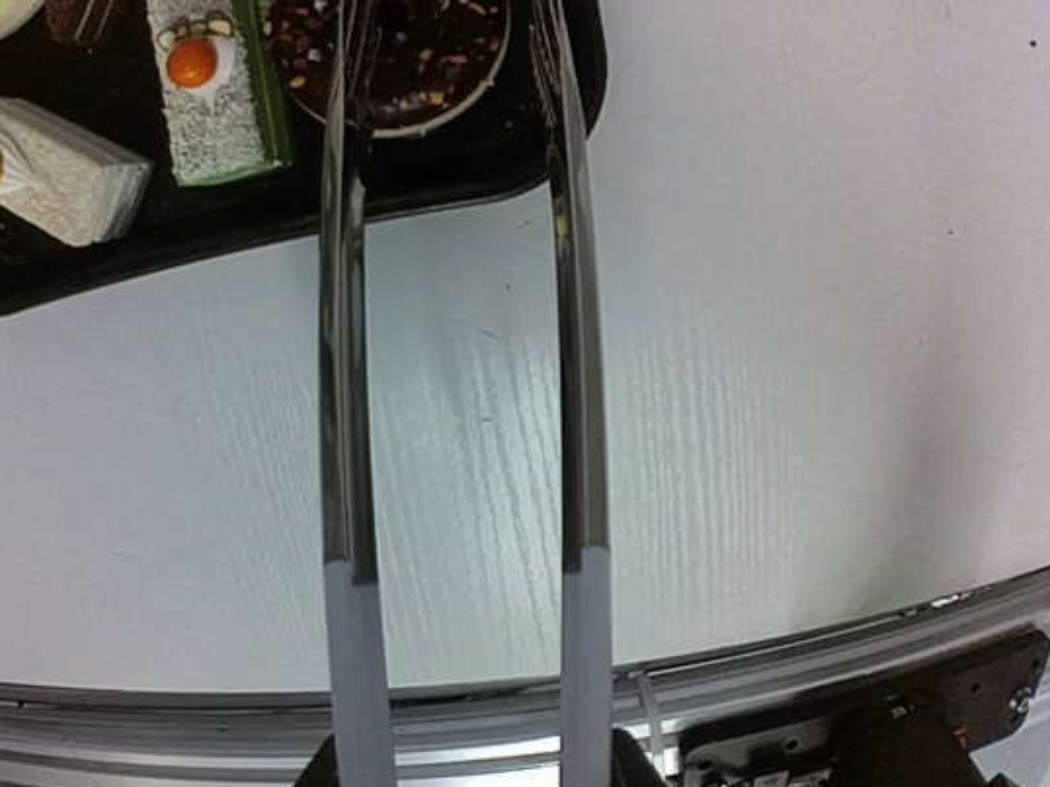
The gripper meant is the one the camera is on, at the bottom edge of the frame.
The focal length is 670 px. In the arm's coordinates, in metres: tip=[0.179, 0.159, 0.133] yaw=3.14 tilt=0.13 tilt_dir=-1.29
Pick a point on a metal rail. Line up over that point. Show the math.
Metal rail: pixel (459, 735)
Spot straight below the gripper: (493, 440)
Gap right in the image ≈ -0.016 m
Gap up in the image ≈ -0.134 m
Image right, in the arm's axes = (cos(yaw), sin(yaw)) = (cos(3.14), sin(3.14)) = (-1.000, 0.002)
Image up, in the arm's axes = (-sin(yaw), cos(yaw)) = (-0.002, -1.000)
Move = gap right × image right + gap up × image up = -0.016 × (-1.000, 0.002) + (-0.134) × (-0.002, -1.000) = (0.016, 0.134) m
Target = tip + move = (0.179, 0.159) + (0.016, 0.134) = (0.195, 0.293) m
Length of the move = √(0.016² + 0.134²) = 0.135 m
Lined up already (within 0.02 m)? 0.135 ≥ 0.02, so no
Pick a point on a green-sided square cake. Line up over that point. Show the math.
Green-sided square cake: pixel (205, 71)
Spot straight below the gripper: (493, 440)
Gap right in the image ≈ -0.071 m
Gap up in the image ≈ 0.117 m
Image right, in the arm's axes = (cos(yaw), sin(yaw)) = (cos(3.14), sin(3.14)) = (-1.000, 0.002)
Image up, in the arm's axes = (-sin(yaw), cos(yaw)) = (-0.002, -1.000)
Move = gap right × image right + gap up × image up = -0.071 × (-1.000, 0.002) + 0.117 × (-0.002, -1.000) = (0.071, -0.117) m
Target = tip + move = (0.179, 0.159) + (0.071, -0.117) = (0.250, 0.042) m
Length of the move = √(0.071² + (-0.117)²) = 0.137 m
Lined up already (within 0.02 m)? 0.137 ≥ 0.02, so no
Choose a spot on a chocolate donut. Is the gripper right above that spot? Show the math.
Chocolate donut: pixel (440, 22)
Spot straight below the gripper: (493, 440)
Gap right in the image ≈ -0.011 m
Gap up in the image ≈ 0.125 m
Image right, in the arm's axes = (cos(yaw), sin(yaw)) = (cos(3.14), sin(3.14)) = (-1.000, 0.002)
Image up, in the arm's axes = (-sin(yaw), cos(yaw)) = (-0.002, -1.000)
Move = gap right × image right + gap up × image up = -0.011 × (-1.000, 0.002) + 0.125 × (-0.002, -1.000) = (0.011, -0.125) m
Target = tip + move = (0.179, 0.159) + (0.011, -0.125) = (0.190, 0.034) m
Length of the move = √(0.011² + (-0.125)²) = 0.125 m
Lined up (within 0.02 m)? 0.125 ≥ 0.02, so no
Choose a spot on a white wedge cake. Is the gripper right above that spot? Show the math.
White wedge cake: pixel (40, 168)
Spot straight below the gripper: (493, 440)
Gap right in the image ≈ -0.133 m
Gap up in the image ≈ 0.100 m
Image right, in the arm's axes = (cos(yaw), sin(yaw)) = (cos(3.14), sin(3.14)) = (-1.000, 0.002)
Image up, in the arm's axes = (-sin(yaw), cos(yaw)) = (-0.002, -1.000)
Move = gap right × image right + gap up × image up = -0.133 × (-1.000, 0.002) + 0.100 × (-0.002, -1.000) = (0.133, -0.100) m
Target = tip + move = (0.179, 0.159) + (0.133, -0.100) = (0.312, 0.059) m
Length of the move = √(0.133² + (-0.100)²) = 0.166 m
Lined up (within 0.02 m)? 0.166 ≥ 0.02, so no
